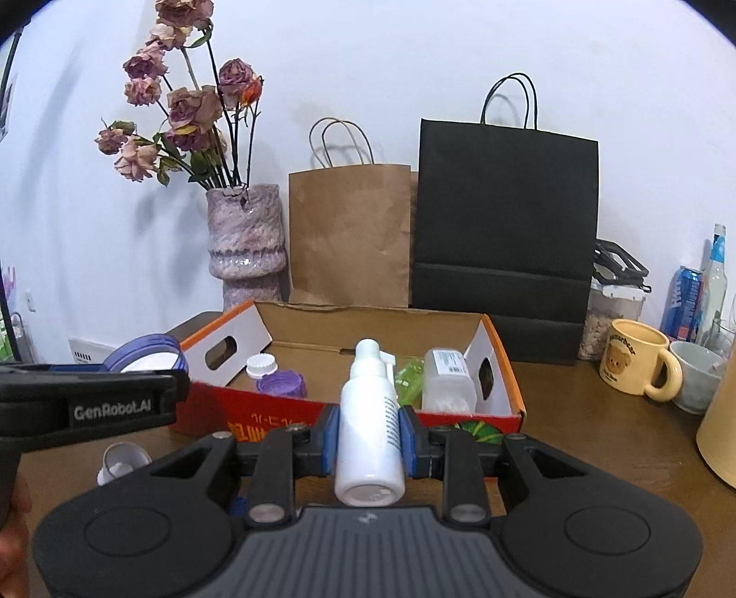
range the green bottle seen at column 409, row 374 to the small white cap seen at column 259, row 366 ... 18.2 cm
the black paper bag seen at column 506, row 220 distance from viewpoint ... 40.2 cm
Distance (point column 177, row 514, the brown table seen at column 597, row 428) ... 38.5 cm
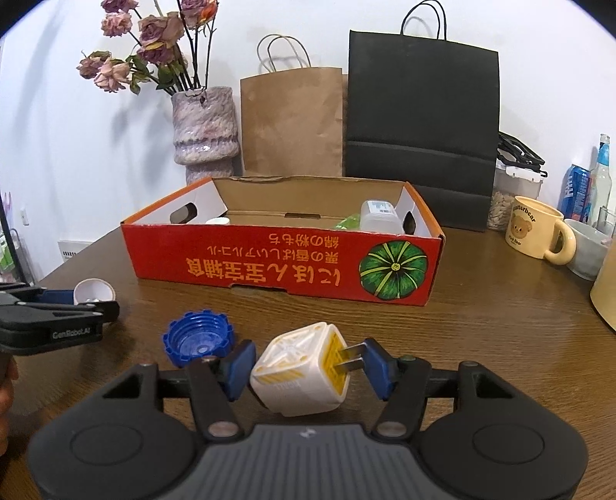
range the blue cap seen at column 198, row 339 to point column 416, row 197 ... 28.8 cm
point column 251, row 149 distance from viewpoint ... 51.4 cm
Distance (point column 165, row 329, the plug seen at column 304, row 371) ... 16.8 cm
